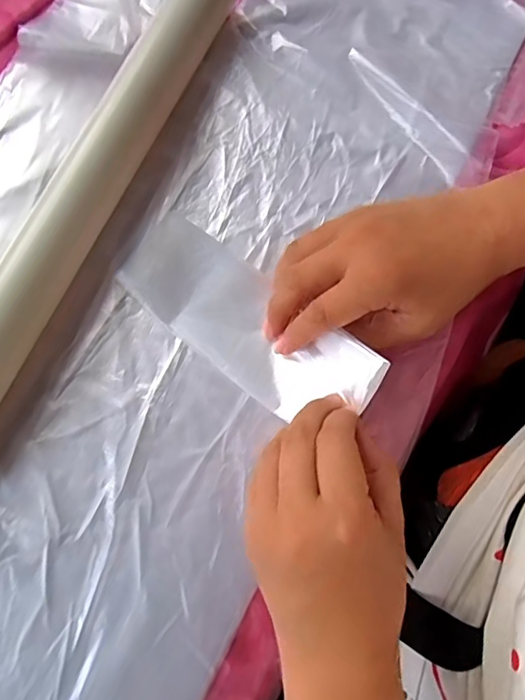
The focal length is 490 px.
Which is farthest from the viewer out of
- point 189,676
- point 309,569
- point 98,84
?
point 98,84

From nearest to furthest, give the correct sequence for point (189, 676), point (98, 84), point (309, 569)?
point (309, 569)
point (189, 676)
point (98, 84)

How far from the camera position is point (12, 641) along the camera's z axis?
281 mm

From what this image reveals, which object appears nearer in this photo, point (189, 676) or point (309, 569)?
point (309, 569)

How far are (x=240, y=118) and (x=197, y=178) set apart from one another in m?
0.05

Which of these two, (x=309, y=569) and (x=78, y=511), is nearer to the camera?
(x=309, y=569)

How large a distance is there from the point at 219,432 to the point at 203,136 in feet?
0.62

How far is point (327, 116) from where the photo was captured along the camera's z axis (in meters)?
0.31

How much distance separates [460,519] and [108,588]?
0.21 metres

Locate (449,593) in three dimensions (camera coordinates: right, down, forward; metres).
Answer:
(0.106, 0.136, 0.294)

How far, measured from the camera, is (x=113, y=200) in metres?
0.31

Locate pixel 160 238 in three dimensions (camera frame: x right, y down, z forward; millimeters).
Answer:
(-63, -70, 294)

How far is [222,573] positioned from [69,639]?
0.09 metres

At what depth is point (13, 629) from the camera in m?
0.28

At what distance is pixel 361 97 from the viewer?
11.96 inches

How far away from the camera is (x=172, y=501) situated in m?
0.29

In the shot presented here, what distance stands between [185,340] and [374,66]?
0.708 feet

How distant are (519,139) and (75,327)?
1.015ft

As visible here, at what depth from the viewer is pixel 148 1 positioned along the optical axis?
1.046 feet

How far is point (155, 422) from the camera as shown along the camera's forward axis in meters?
0.29

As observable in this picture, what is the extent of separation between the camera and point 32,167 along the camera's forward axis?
1.011ft

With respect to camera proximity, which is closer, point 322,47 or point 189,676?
point 189,676

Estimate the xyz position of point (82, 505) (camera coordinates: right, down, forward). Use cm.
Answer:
(-10.3, 8.7, 28.8)
